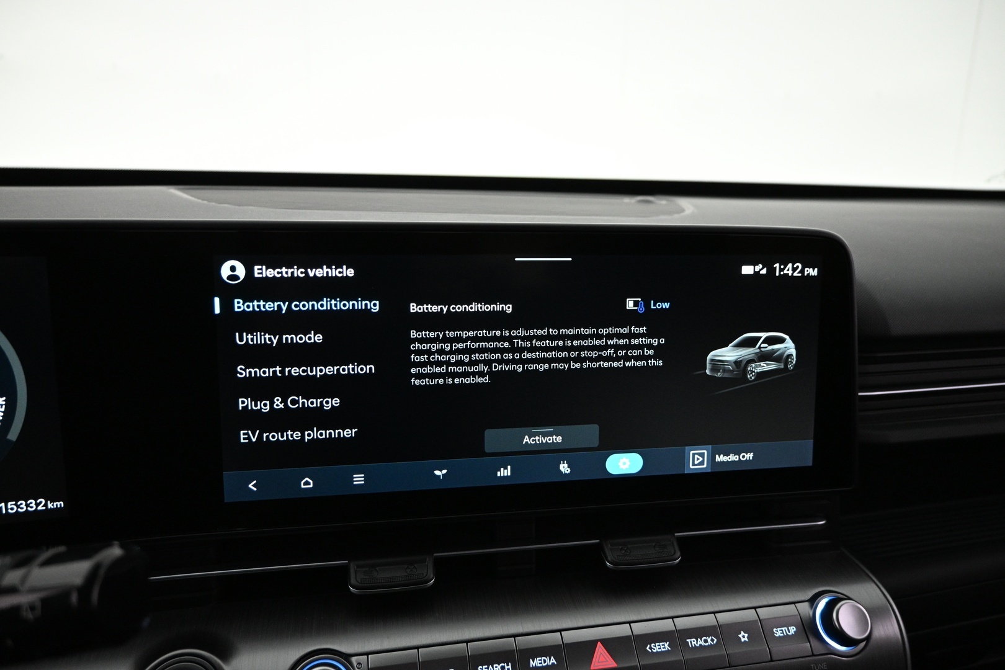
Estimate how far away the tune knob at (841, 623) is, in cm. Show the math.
Edge pixels: (840, 595), (840, 652)
Real size ≈ 2.8 cm
Apparent size = 652 − 595 = 57 px
Focal length ≈ 670 px
Distance from the camera = focal length × real size / apparent size = 670 × 2.8 / 57 = 32.9 cm
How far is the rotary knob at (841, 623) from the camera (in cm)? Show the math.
Edge pixels: (813, 620), (870, 620)
Real size ≈ 2.7 cm
Apparent size = 870 − 813 = 57 px
Distance from the camera = focal length × real size / apparent size = 670 × 2.7 / 57 = 31.7 cm
